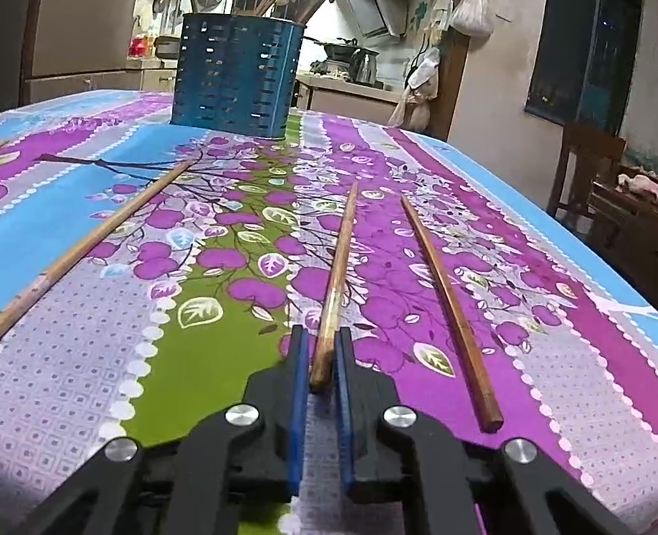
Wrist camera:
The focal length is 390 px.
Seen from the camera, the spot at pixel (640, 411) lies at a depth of 12.8 cm.
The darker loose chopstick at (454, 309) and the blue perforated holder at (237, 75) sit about 35.7 cm from each other.
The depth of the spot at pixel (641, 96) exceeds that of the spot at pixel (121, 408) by 146.3 cm.
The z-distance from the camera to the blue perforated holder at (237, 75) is 39.0 cm.
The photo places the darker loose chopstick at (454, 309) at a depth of 17.2 cm.
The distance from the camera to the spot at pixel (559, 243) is 32.0 cm.
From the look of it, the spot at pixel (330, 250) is 21.3 cm from the camera.
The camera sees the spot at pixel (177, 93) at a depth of 40.8 cm.
